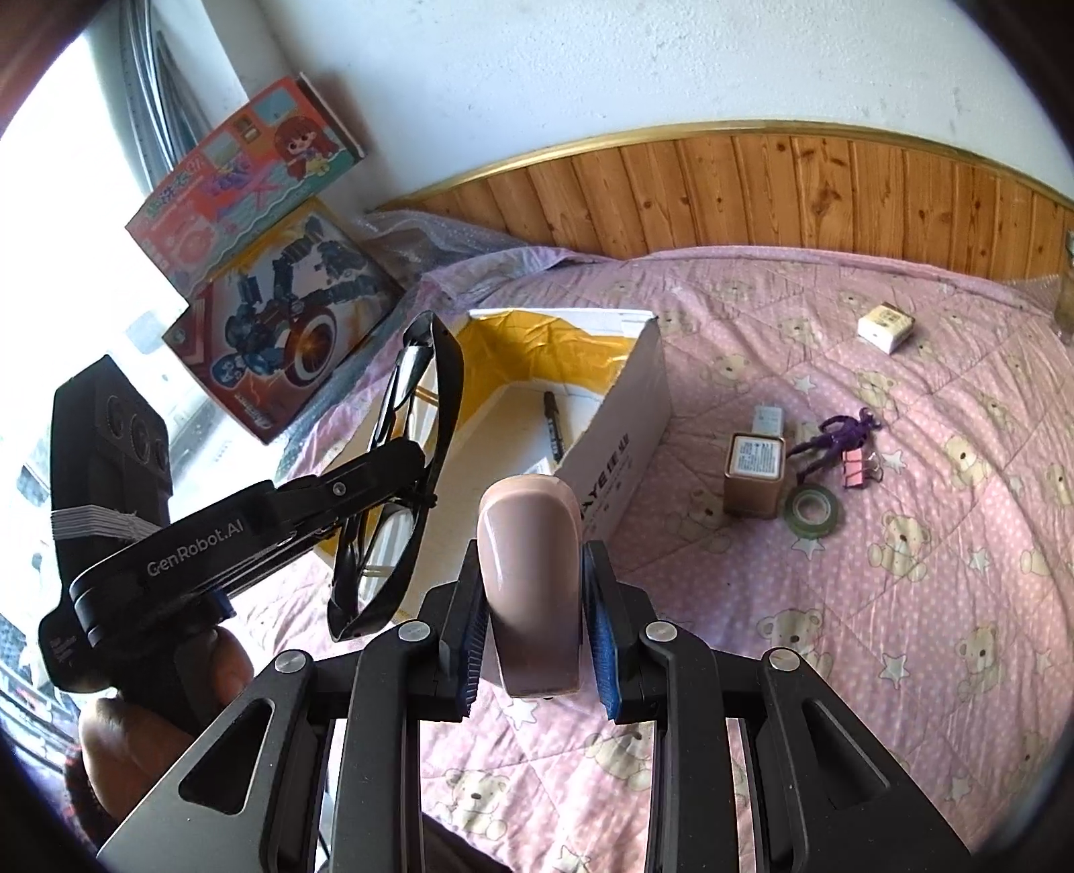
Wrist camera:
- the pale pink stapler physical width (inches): 1
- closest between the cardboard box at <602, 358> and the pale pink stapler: pale pink stapler
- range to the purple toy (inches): 12
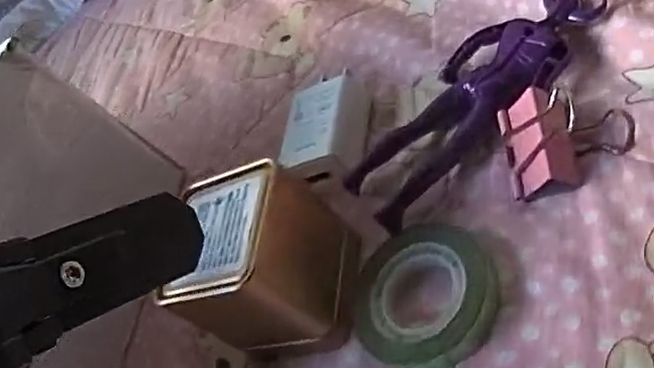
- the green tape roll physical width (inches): 2
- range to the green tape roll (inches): 7
